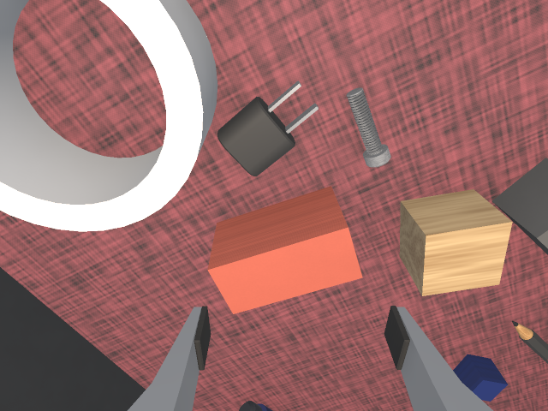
<question>The plug @ [260, 134]: more than 9in from the lens or not? Reply YES or NO.</question>
<answer>NO.</answer>
<question>Estimate the distance that separates the plug @ [260, 134] and the spot at pixel [334, 13]. Roughly is fine.</question>
<answer>~2in</answer>
<question>Taking depth into account, what's the distance between the bolt @ [367, 130] and the spot at pixel [503, 90]? Roughly is fine.</question>
<answer>Just about 3in.</answer>
<question>What's the camera's distance to the spot at pixel [157, 251]? Roughly is fine.</question>
<answer>8in from the camera.</answer>
